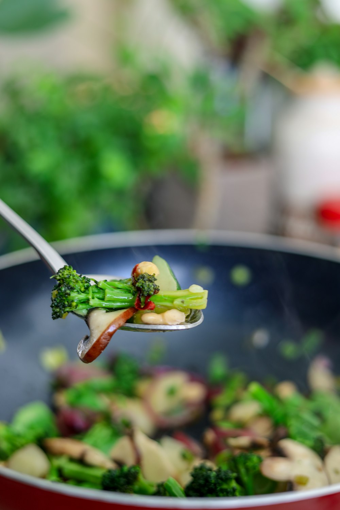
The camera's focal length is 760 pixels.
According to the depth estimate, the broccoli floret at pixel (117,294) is 40.1 centimetres from the camera.
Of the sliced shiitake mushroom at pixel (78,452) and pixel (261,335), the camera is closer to the sliced shiitake mushroom at pixel (78,452).
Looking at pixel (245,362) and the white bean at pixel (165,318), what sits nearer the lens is the white bean at pixel (165,318).
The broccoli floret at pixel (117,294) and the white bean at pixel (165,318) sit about 2.9 centimetres from each other.
